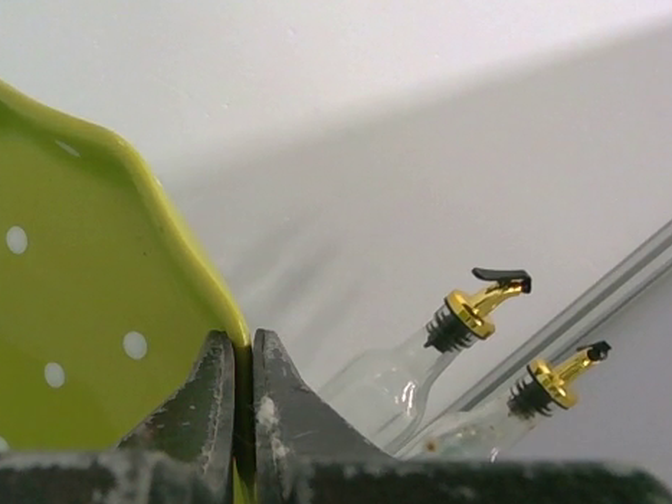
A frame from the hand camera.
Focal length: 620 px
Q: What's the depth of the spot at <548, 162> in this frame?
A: 57.2 centimetres.
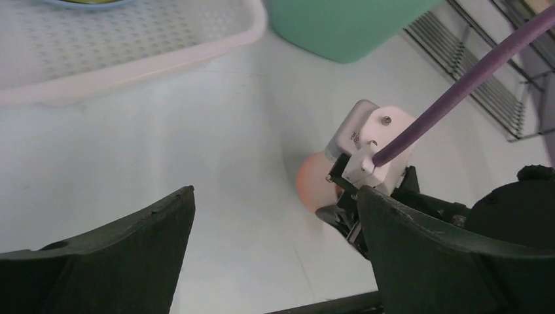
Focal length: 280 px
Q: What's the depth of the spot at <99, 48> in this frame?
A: 31.7 centimetres.
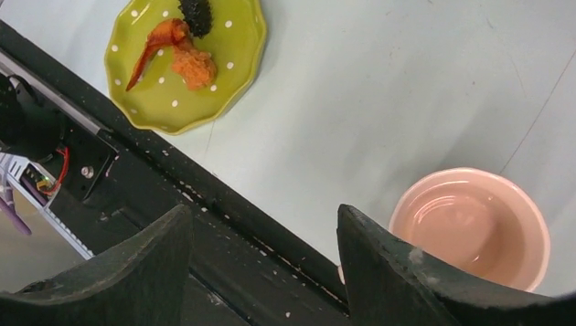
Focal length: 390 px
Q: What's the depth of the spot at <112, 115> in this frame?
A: 45.8 centimetres.
